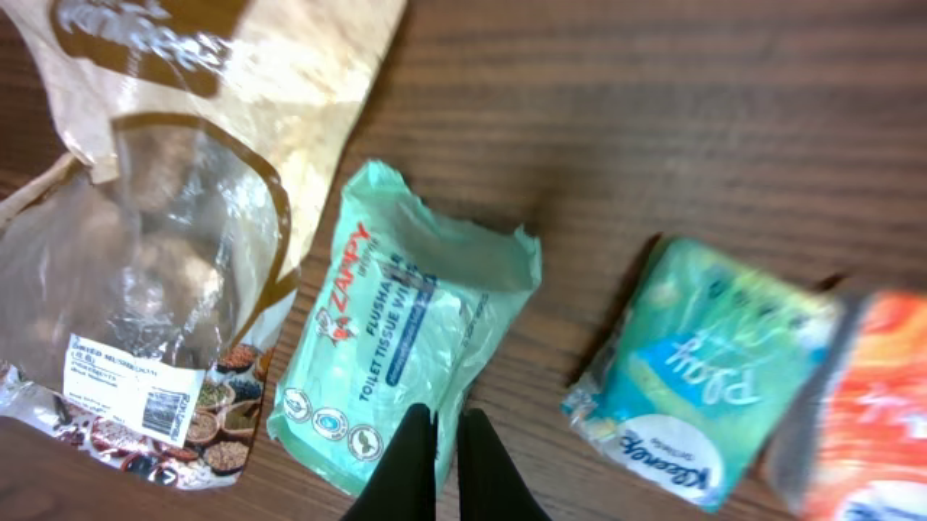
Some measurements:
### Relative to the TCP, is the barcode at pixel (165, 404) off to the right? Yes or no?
No

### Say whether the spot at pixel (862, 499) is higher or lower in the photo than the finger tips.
The spot at pixel (862, 499) is lower in the photo.

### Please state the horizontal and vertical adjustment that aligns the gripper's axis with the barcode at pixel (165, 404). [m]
Go 0.116 m left and 0.058 m down.

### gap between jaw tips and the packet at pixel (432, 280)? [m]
0.061 m.

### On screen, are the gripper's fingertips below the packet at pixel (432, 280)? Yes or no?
Yes.

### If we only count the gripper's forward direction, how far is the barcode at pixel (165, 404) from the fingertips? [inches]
The barcode at pixel (165, 404) is 2.8 in ahead.

